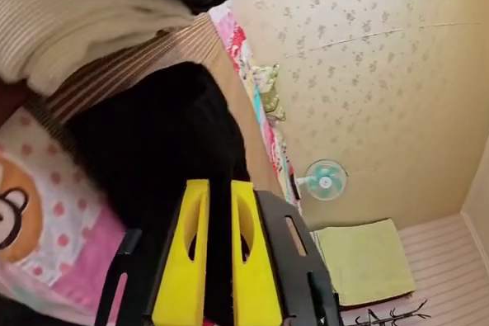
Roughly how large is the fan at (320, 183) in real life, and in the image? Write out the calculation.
Real span ≈ 42.4 cm
Opposite edges: (310, 194), (340, 165)
Span in pixels = √((340 - 310)² + (194 - 165)²) = 42 px
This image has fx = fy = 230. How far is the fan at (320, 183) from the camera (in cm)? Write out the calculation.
Distance = focal length × real span / span in pixels = 230 × 42.4 / 42 = 232.2 cm
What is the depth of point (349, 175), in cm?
257.4
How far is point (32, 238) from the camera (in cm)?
15.6
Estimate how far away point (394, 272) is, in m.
2.466
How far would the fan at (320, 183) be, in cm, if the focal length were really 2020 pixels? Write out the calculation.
Distance = focal length × real span / span in pixels = 2020 × 42.4 / 42 = 2039.2 cm
